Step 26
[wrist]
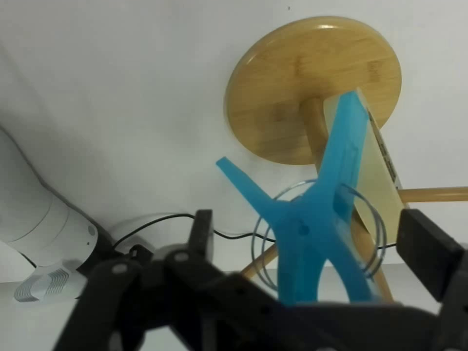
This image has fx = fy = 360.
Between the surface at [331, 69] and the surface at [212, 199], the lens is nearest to the surface at [331, 69].
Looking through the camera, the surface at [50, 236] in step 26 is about four hundred six millimetres away.
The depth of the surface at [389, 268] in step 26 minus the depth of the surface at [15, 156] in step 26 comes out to two hundred fifty millimetres.
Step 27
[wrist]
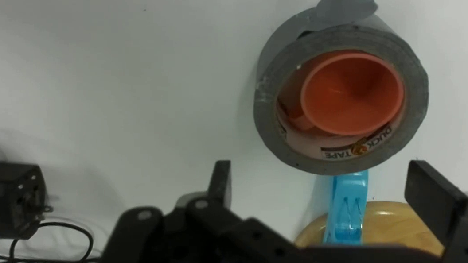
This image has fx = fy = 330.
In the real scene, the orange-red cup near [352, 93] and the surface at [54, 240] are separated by three hundred fifty-seven millimetres, point to point.
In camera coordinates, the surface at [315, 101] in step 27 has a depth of one hundred ninety-eight millimetres.
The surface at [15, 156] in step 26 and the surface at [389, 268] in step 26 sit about five hundred eighty-two millimetres from each other.
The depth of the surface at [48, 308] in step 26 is six hundred one millimetres.
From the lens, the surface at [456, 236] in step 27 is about eighty-seven millimetres away.
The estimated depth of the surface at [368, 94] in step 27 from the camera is two hundred millimetres.
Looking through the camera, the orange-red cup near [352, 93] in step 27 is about two hundred five millimetres away.
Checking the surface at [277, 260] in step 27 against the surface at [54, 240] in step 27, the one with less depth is the surface at [277, 260] in step 27.
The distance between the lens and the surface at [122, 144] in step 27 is two hundred ninety-three millimetres.
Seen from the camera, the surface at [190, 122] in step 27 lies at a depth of two hundred seventy-one millimetres.
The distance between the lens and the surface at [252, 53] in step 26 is three hundred three millimetres.
